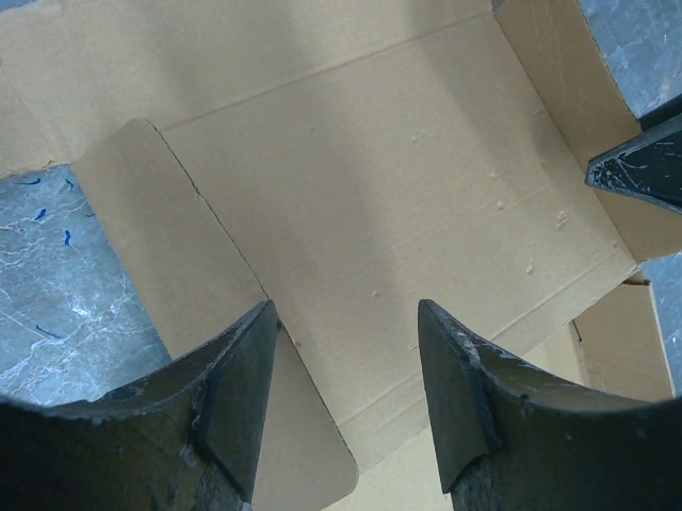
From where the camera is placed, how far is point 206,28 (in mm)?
192

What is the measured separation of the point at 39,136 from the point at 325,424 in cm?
17.0

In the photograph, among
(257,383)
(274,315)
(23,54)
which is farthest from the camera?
(23,54)

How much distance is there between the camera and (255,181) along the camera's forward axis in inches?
7.59

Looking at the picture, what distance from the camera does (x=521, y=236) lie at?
22.4 cm

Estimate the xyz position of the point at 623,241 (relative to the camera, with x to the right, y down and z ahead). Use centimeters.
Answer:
(16.0, -0.8, 23.9)

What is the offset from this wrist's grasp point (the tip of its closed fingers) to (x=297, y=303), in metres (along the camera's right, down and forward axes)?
(-0.020, 0.003, 0.042)

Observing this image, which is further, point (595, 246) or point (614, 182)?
point (595, 246)

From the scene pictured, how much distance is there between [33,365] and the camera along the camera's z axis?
180 millimetres

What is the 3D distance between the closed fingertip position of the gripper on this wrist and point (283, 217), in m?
0.064

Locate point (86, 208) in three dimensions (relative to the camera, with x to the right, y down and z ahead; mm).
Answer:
(-115, -21, 182)

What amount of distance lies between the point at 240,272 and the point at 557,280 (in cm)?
16.7

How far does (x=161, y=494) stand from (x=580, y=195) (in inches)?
9.75

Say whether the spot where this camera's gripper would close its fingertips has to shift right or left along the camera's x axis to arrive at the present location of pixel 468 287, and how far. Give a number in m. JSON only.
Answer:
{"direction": "right", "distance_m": 0.065}

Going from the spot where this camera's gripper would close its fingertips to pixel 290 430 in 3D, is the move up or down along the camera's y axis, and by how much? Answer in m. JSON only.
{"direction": "down", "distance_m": 0.055}

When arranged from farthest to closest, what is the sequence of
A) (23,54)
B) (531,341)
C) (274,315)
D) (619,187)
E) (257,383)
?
(531,341) > (619,187) > (23,54) > (274,315) > (257,383)

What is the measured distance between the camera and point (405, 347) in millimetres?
202

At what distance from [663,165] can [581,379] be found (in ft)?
0.683

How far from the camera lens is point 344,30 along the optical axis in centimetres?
21.8

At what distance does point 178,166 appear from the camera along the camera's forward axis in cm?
18.1

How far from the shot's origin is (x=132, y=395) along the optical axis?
0.072m

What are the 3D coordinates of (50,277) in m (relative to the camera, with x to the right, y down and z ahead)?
(-0.129, 0.010, 0.179)

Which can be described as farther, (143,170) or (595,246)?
(595,246)

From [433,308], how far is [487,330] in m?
0.099

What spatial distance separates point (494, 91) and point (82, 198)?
8.69 inches

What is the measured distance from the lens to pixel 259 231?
0.621 ft
